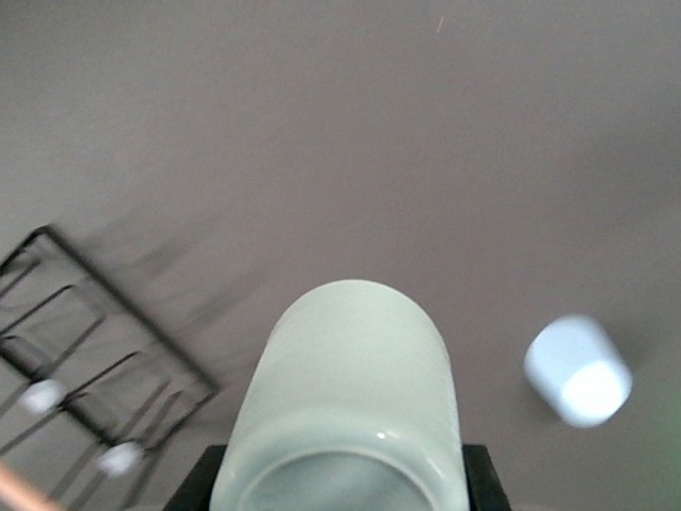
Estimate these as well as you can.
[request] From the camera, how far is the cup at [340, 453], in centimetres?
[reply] About 11.8 cm.
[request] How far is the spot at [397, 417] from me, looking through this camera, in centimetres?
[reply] The spot at [397, 417] sits about 12.3 cm away.
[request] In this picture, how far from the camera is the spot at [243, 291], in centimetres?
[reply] Close to 54.5 cm.
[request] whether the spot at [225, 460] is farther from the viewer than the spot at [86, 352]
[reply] nope
